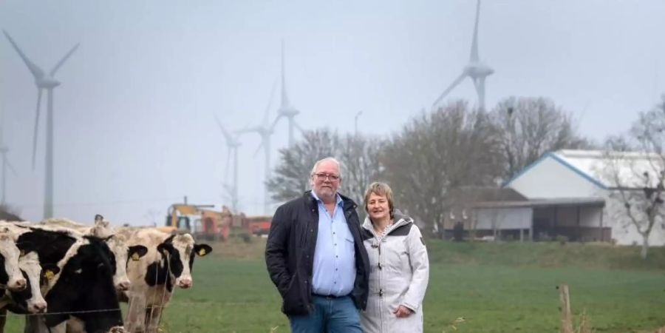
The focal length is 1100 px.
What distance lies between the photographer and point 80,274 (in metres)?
13.6

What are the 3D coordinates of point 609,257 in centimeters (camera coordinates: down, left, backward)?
(573, -1752, -6969)

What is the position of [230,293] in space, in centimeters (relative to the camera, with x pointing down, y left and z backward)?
(452, 365, -3928)

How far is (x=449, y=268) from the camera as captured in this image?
66.2 meters

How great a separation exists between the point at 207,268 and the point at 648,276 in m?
23.7

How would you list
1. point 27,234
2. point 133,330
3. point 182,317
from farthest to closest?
point 182,317 → point 133,330 → point 27,234

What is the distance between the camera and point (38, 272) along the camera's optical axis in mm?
12492

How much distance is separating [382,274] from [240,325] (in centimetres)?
1699

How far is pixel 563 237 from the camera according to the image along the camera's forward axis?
77250 millimetres

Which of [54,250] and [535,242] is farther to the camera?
[535,242]

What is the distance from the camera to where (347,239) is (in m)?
9.42

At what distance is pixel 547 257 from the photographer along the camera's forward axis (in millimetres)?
71688

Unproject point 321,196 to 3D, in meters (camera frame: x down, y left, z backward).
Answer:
(0.26, 0.09, -9.49)

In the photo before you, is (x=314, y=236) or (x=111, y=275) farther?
(x=111, y=275)

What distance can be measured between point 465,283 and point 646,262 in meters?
22.9

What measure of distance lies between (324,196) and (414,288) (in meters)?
1.10

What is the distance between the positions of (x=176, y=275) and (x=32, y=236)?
135 inches

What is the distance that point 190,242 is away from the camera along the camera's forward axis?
16.6 m

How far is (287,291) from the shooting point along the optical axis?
30.4 ft

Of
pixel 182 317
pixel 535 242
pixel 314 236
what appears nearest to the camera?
pixel 314 236

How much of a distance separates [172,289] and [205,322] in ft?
32.6

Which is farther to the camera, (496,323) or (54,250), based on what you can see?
(496,323)

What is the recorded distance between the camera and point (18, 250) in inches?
483
